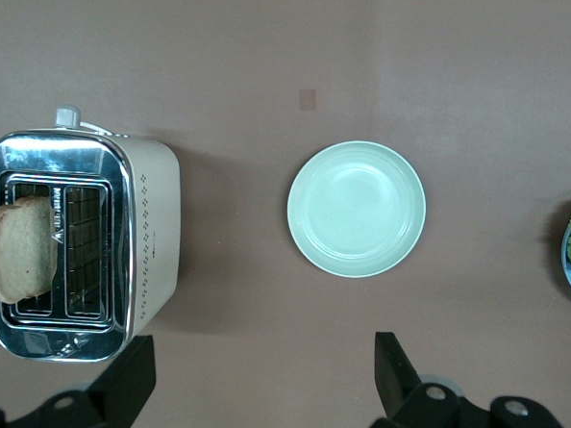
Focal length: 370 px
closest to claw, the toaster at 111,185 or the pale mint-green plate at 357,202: The toaster.
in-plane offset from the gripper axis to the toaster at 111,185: 17 cm to the left, 6 cm up.
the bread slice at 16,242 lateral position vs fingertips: 26 cm to the left.
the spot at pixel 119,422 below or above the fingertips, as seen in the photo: Below.
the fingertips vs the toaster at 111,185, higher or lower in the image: Lower.
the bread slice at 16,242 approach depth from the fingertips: 20 cm.
